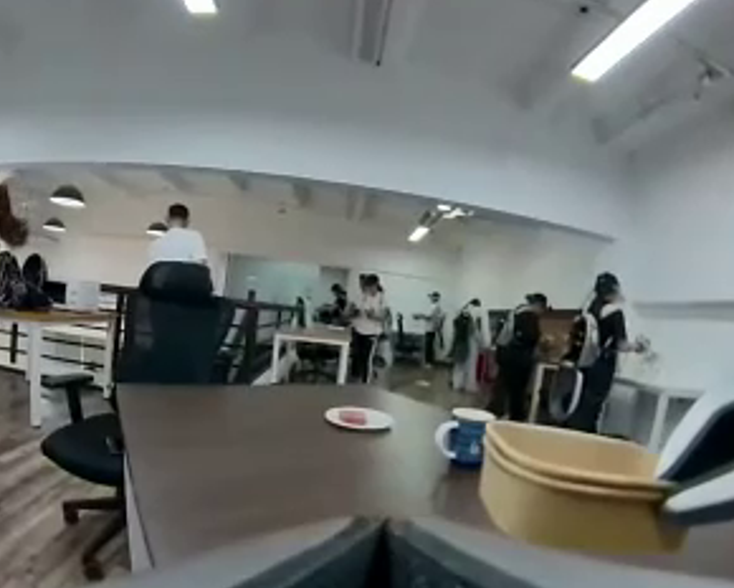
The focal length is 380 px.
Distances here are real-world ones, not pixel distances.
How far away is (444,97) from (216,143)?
222.1 centimetres

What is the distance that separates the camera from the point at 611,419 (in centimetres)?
370.3

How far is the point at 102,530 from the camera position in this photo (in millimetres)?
1140

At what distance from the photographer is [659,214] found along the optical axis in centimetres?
335.5

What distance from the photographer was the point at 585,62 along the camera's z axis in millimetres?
2299

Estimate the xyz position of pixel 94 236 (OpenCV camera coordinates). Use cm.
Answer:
(-409.0, -92.5, 507.4)

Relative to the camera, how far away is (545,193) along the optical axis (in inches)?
143.01

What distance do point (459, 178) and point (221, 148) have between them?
2221 millimetres

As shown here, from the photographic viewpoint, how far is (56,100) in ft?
10.150

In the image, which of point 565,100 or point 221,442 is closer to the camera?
point 221,442

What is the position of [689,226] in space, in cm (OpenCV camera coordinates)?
(302.6, -69.2, 296.2)

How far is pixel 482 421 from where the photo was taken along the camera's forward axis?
62.6 centimetres

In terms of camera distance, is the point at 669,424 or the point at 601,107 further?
the point at 601,107

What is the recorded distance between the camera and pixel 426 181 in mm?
3489

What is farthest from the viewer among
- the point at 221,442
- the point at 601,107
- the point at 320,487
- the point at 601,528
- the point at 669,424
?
the point at 601,107

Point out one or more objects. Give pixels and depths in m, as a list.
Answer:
- container [575,485]: 0.186 m

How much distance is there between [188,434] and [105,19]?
4472mm

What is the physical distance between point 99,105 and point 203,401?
386.6 cm
